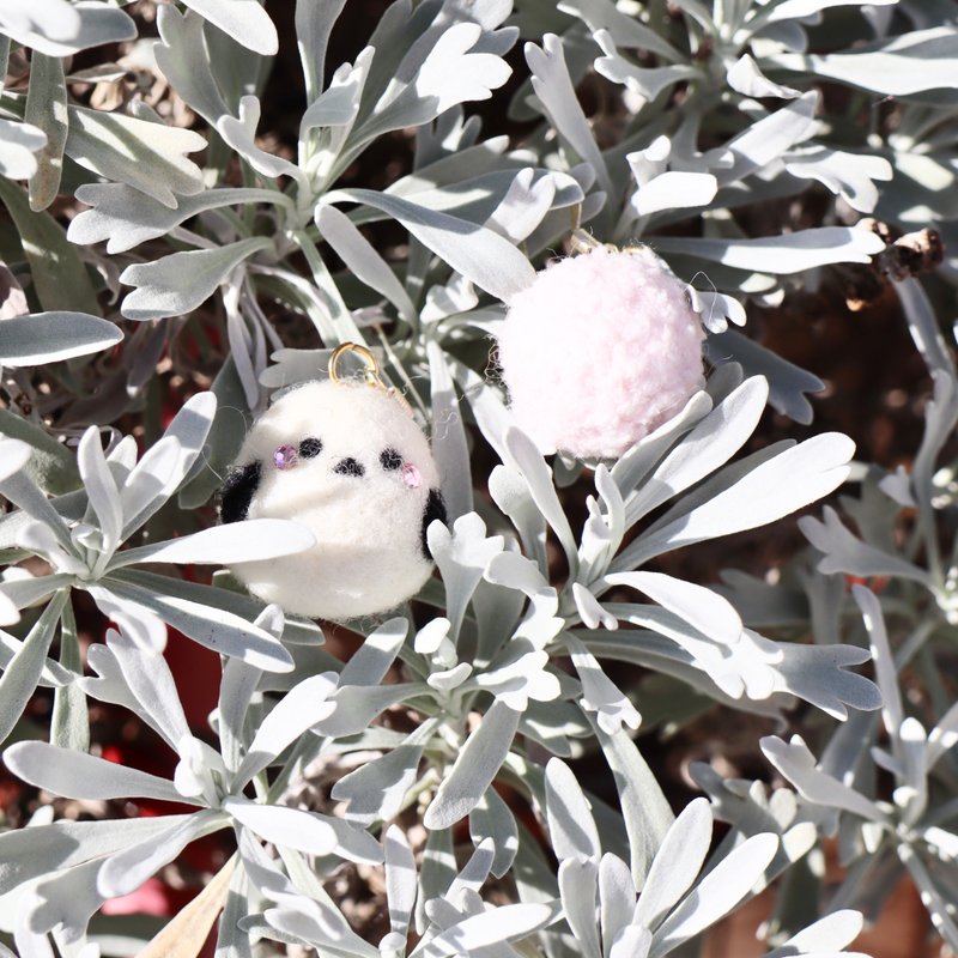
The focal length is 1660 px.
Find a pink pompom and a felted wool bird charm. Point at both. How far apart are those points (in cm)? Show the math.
Pink pompom: pixel (599, 352), depth ≈ 22.7 cm
Felted wool bird charm: pixel (338, 495), depth ≈ 22.8 cm
Gap across the image ≈ 4.1 cm
Depth gap = 22.8 − 22.7 = 0.1 cm
Straight-line distance = √(gap across the image² + depth gap²) = √(4.1² + 0.1²) = 4.1 cm
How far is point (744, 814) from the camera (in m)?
0.26
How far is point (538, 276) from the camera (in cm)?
23.9
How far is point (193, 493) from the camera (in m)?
0.25
